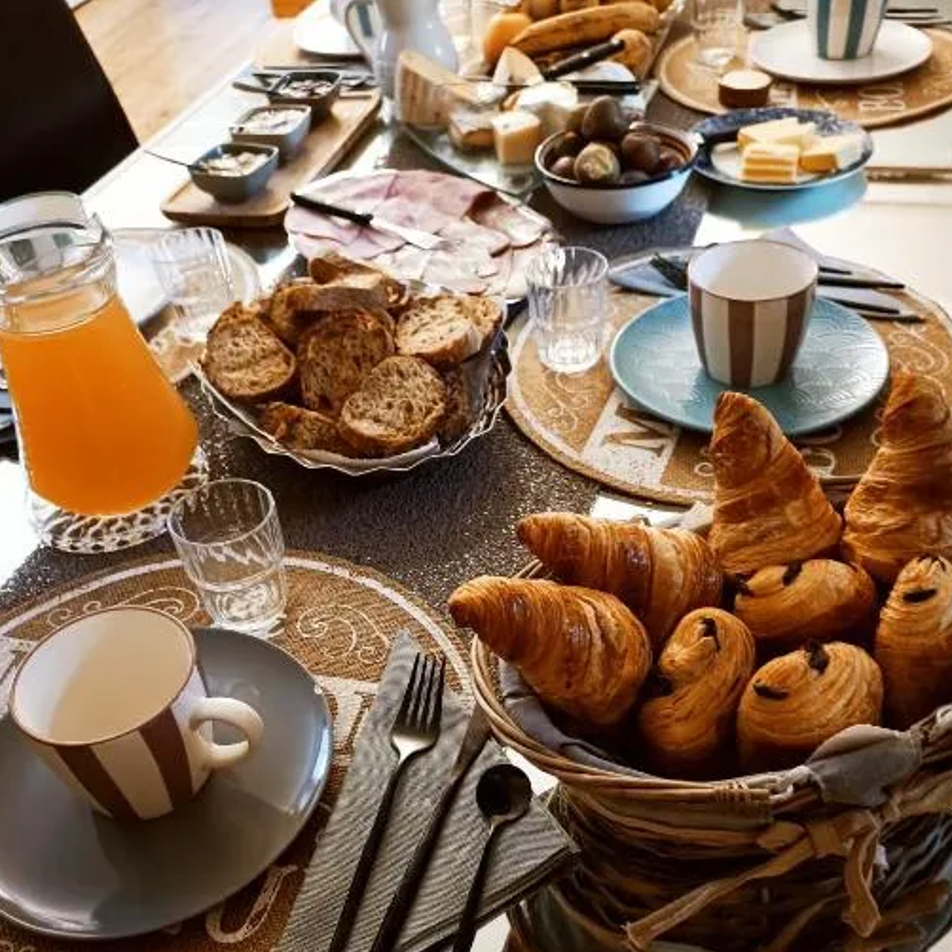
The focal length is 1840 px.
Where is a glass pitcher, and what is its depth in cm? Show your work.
Position in the image: (78, 384)
Edge pixels: (14, 228), (143, 539)
Size in pixels = √((143 − 14)² + (539 − 228)²) = 337 px
True size ≈ 19.3 cm
Distance = focal length × true size ÷ size in pixels = 1840 × 19.3 ÷ 337 = 105.4 cm
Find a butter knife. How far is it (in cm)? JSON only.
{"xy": [408, 896], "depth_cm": 83.5}
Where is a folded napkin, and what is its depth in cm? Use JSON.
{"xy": [402, 835], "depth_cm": 86.6}
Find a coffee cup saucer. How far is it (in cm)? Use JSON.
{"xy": [154, 856], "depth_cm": 87.5}
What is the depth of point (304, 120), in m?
1.526
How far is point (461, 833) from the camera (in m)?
0.857
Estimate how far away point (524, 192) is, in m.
1.430
